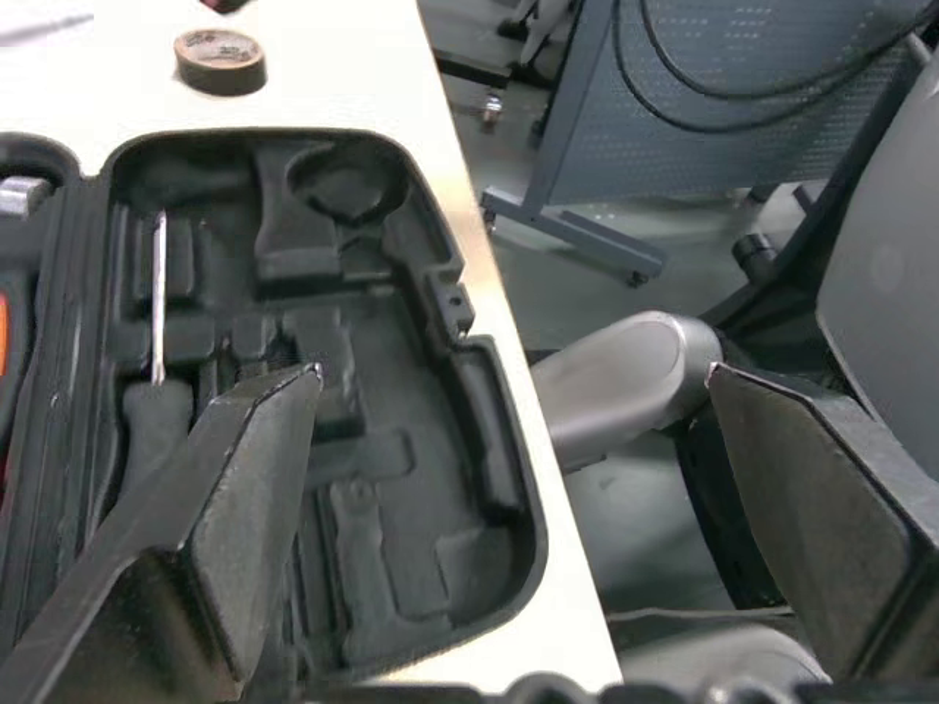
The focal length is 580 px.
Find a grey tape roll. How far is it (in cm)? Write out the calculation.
Pixel: (220, 56)
Endpoints: (176, 63), (263, 63)
Apparent span = 263 − 176 = 87 px
True span ≈ 4.9 cm
Depth = focal length × true span / apparent span = 580 × 4.9 / 87 = 32.7 cm
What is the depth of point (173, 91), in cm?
32.4
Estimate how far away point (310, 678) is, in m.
0.162
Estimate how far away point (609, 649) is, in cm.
19.6
